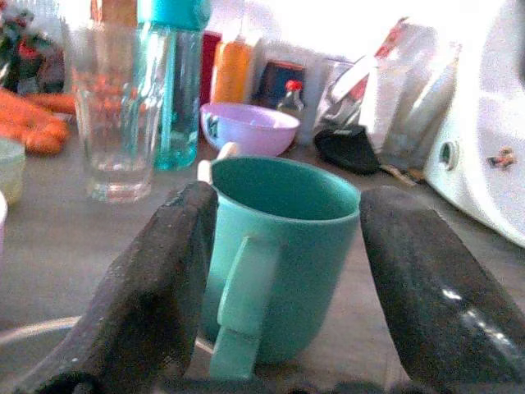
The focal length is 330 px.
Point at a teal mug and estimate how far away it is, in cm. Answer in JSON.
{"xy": [265, 262], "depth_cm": 12.9}
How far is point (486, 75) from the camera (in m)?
0.379
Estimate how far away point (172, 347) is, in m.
0.066
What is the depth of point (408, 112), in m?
0.554
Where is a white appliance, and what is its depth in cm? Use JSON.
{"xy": [484, 123], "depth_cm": 35.8}
